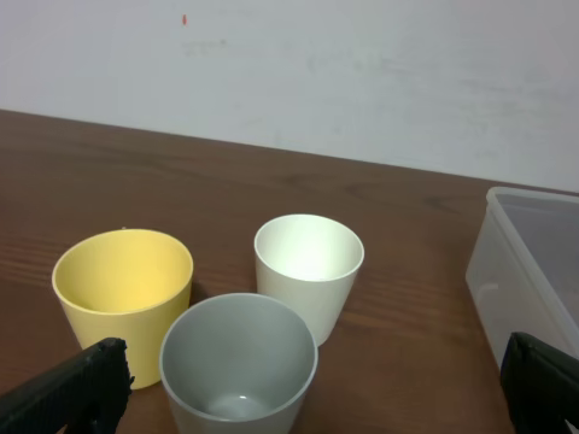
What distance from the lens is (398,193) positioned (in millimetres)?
532

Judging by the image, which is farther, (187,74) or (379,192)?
(187,74)

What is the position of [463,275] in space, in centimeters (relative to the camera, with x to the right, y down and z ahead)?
(18.1, 6.0, 39.5)

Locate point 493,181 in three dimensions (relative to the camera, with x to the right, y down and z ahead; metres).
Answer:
(0.324, -0.056, 0.602)

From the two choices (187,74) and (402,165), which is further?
(402,165)

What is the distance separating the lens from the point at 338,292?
25.9cm

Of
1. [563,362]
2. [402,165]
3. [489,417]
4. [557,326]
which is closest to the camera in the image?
[563,362]

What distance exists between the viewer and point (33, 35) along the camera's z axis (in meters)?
0.566

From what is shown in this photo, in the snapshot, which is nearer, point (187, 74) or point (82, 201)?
point (82, 201)

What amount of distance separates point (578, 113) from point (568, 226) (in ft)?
0.953

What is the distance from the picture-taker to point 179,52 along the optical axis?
555 mm

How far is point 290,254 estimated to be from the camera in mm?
311

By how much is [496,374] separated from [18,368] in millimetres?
343

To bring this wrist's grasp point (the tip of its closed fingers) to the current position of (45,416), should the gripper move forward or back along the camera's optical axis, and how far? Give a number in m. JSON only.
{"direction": "back", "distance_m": 0.023}

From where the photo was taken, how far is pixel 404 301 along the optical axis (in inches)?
13.95

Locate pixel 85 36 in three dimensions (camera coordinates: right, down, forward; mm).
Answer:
(-285, -253, 559)

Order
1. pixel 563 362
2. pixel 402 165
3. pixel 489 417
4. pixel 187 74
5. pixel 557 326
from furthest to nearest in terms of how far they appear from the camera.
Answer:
1. pixel 402 165
2. pixel 187 74
3. pixel 489 417
4. pixel 557 326
5. pixel 563 362

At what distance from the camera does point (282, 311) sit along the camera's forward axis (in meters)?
0.222

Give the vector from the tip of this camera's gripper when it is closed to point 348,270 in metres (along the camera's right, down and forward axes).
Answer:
(0.039, 0.005, 0.188)

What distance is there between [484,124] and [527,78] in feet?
0.261

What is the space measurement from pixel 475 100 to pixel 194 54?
403mm

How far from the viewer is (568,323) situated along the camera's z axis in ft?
0.699

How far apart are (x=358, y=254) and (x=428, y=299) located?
0.132 meters

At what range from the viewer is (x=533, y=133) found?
558 mm

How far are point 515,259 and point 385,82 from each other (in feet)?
1.153

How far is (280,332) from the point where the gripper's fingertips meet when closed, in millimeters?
136

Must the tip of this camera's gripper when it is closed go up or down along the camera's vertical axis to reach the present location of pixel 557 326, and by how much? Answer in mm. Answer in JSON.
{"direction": "down", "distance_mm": 29}
